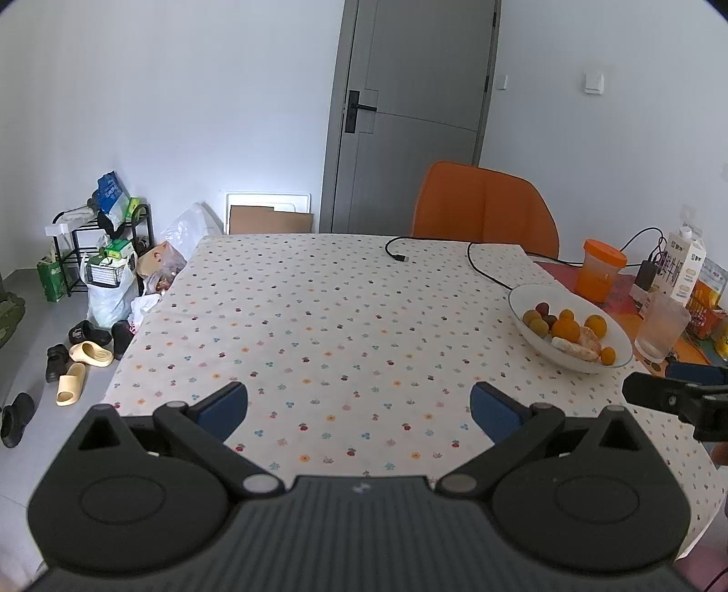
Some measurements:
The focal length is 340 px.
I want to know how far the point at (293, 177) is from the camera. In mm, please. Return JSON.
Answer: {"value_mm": 1687}
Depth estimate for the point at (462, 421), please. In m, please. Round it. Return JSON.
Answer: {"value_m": 0.29}
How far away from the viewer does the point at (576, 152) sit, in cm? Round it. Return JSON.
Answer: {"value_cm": 104}
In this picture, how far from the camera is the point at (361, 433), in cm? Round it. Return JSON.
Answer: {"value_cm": 27}
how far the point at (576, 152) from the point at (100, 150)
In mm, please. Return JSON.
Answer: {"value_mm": 2342}
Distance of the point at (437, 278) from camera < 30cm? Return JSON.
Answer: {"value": false}
